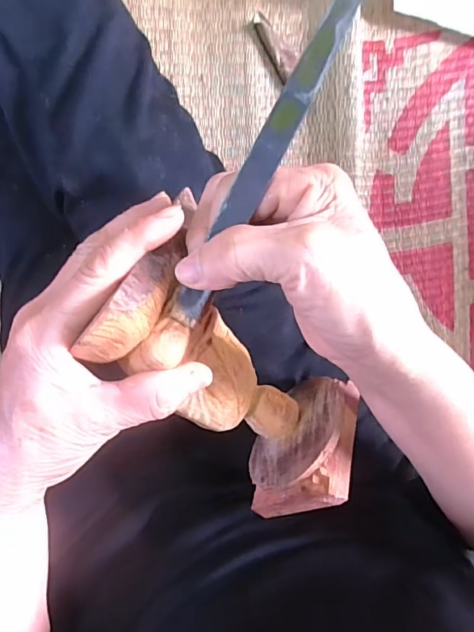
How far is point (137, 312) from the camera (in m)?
0.209
